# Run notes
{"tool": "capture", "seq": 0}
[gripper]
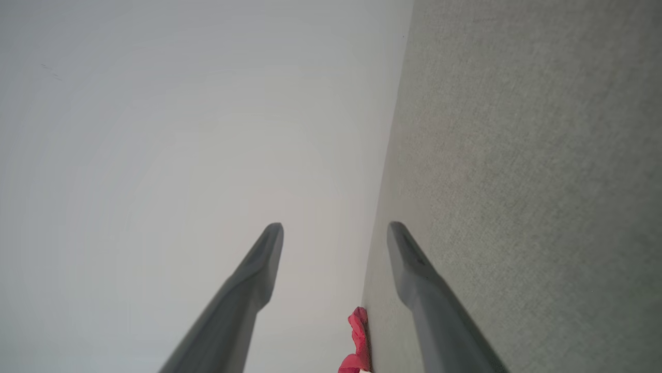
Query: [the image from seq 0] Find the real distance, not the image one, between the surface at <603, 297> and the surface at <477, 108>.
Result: 13.6 centimetres
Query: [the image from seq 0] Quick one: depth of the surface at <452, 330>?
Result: 6.3 centimetres or so.
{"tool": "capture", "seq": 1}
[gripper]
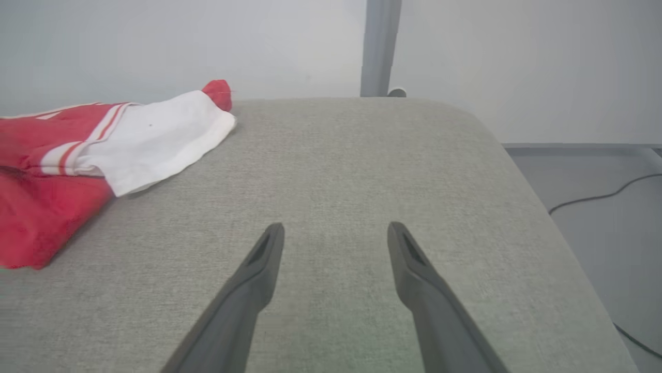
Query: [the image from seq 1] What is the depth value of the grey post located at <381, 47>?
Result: It's about 51.4 centimetres away.
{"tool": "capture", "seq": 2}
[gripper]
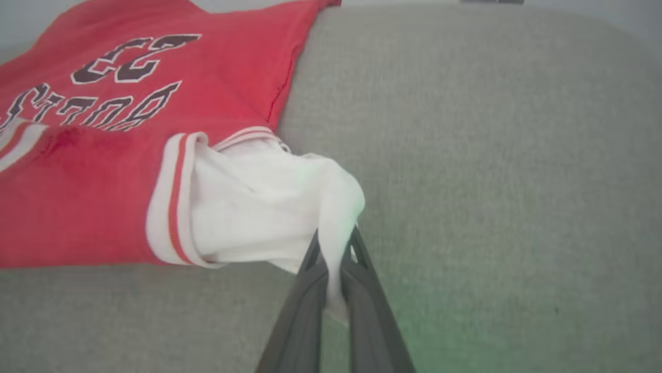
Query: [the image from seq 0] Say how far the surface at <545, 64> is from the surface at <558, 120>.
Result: Estimated: 3.3 centimetres.
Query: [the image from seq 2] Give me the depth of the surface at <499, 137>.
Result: I'd say 18.6 centimetres.
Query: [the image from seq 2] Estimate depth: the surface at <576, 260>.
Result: Roughly 15.8 centimetres from the viewpoint.
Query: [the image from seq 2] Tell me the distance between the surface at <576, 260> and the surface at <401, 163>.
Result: Roughly 12.8 centimetres.
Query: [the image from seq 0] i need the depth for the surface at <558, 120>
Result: Looks like 12.7 centimetres.
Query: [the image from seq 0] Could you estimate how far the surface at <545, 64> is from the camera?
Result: It's 13.3 centimetres away.
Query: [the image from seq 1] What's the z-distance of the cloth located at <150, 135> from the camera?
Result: 24.3 centimetres from the camera.
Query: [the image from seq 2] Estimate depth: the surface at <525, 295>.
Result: It's 15.2 centimetres away.
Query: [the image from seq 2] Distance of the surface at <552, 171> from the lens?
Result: Estimated at 17.3 centimetres.
